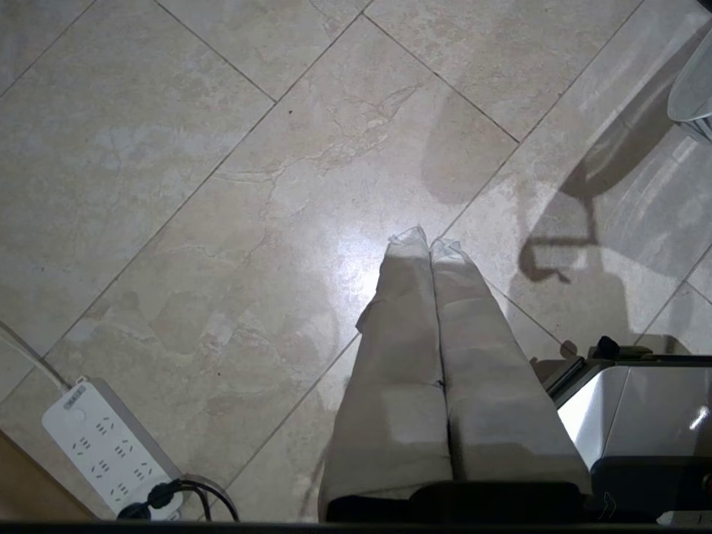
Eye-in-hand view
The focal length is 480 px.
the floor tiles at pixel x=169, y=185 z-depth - 76.8 centimetres
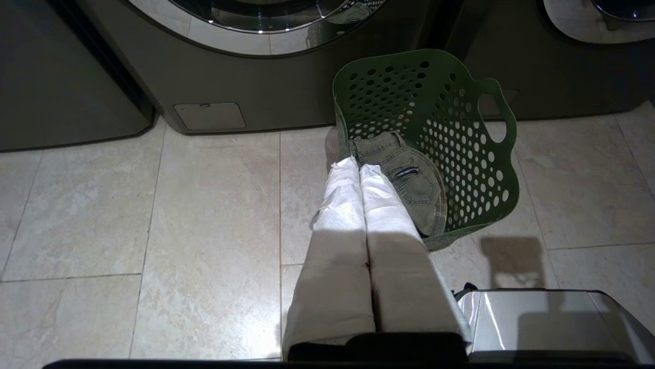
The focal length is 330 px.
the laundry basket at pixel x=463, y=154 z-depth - 71.2 centimetres
